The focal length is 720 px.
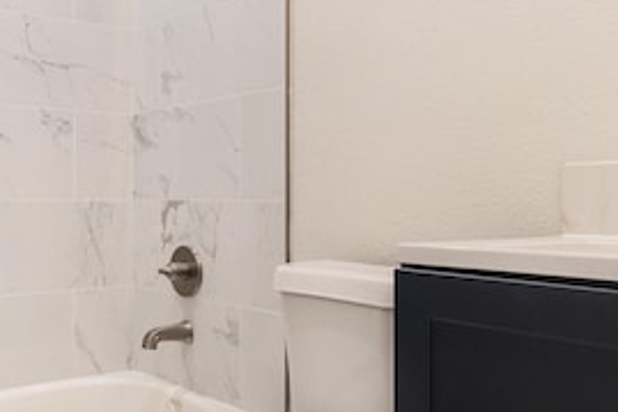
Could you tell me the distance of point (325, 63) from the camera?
6.05 ft

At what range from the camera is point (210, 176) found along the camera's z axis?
2131mm

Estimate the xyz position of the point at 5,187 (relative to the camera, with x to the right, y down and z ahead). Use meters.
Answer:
(-0.93, -0.06, 2.11)

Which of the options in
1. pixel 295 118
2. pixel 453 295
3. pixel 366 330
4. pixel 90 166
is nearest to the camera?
pixel 453 295

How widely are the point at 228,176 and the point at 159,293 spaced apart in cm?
50

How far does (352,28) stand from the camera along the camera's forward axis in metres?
1.78

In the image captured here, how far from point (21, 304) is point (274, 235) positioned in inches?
33.5

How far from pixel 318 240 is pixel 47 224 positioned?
0.92 metres

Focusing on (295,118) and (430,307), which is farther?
(295,118)

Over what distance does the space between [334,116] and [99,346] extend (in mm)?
1142

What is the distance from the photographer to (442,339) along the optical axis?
42.6 inches

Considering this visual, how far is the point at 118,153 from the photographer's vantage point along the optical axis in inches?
93.7

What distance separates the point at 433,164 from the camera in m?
1.62

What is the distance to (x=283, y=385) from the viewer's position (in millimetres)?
1943

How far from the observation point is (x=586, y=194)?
138 cm

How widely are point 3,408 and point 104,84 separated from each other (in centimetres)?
108

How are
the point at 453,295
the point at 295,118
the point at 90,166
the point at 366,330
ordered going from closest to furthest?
1. the point at 453,295
2. the point at 366,330
3. the point at 295,118
4. the point at 90,166

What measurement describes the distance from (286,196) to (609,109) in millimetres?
817

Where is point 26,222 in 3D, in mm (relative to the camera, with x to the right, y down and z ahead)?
(-886, 50, 2157)

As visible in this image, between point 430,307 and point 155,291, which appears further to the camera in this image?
point 155,291

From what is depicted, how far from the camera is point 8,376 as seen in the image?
2.11 meters

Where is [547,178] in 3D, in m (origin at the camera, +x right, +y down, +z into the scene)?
(0.43, -0.05, 1.45)

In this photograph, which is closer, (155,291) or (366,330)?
(366,330)
